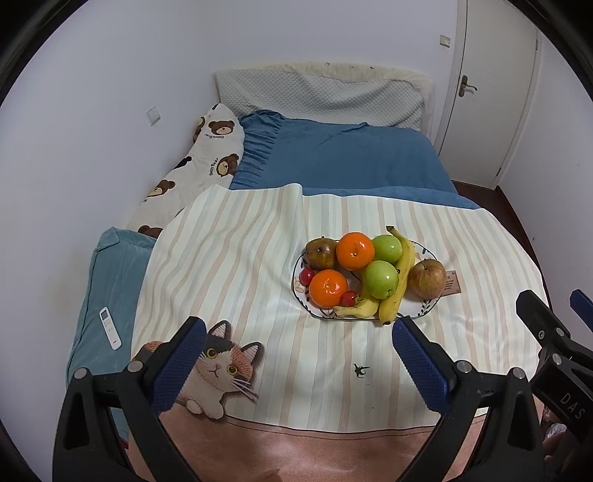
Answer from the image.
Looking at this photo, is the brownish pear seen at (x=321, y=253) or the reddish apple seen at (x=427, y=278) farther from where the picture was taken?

The brownish pear, by depth.

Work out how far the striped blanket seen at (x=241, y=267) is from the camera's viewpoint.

The depth is 404 millimeters.

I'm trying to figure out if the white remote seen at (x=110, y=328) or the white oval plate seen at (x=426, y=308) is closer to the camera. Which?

Closer: the white oval plate

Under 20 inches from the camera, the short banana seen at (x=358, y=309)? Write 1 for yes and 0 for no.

1

